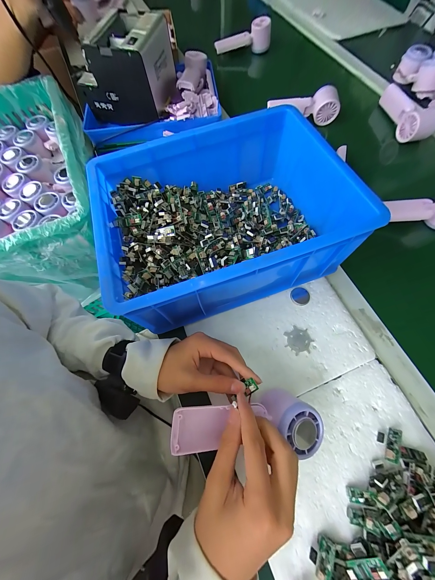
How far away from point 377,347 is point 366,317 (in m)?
0.049

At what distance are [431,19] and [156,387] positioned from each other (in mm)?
1386

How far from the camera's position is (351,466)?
261 mm

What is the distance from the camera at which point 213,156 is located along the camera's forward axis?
0.360 meters

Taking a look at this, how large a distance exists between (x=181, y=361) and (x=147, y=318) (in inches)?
2.78

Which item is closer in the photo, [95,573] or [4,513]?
[4,513]

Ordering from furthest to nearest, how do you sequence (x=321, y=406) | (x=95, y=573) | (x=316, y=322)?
(x=316, y=322) > (x=321, y=406) > (x=95, y=573)

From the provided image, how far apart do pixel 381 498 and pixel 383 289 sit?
2.391ft

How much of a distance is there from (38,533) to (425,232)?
0.674m

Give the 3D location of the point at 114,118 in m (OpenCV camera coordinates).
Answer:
(-0.251, -0.418, 0.502)

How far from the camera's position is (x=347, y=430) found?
10.83 inches

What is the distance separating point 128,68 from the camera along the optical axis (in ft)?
1.293

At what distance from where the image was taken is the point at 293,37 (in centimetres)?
62.7

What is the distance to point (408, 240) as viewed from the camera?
1.419 feet

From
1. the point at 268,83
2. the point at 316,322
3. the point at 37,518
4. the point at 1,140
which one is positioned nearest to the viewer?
the point at 37,518

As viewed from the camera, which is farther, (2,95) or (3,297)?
(2,95)

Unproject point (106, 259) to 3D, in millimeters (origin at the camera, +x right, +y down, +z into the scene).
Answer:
(-128, -35, 238)

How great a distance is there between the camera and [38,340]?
0.846 ft

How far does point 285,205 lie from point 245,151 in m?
0.119

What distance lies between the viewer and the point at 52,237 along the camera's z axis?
35.1 cm

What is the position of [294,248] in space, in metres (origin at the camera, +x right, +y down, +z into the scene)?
(0.085, -0.045, 0.226)

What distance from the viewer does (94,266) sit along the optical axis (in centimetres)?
44.2
